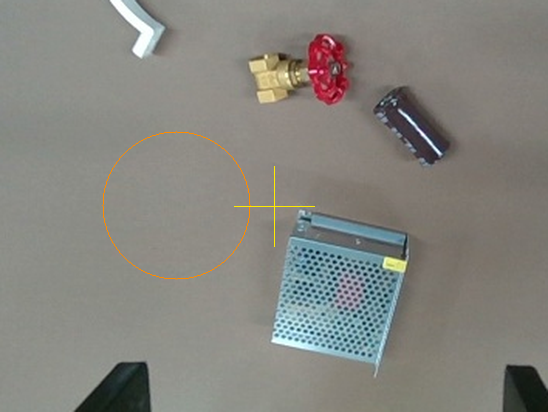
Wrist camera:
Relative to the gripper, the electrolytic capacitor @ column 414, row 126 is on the right.
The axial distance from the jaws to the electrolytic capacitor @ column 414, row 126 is 31.1 cm.
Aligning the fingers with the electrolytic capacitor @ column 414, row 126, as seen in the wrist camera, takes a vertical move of 7.0 cm up.
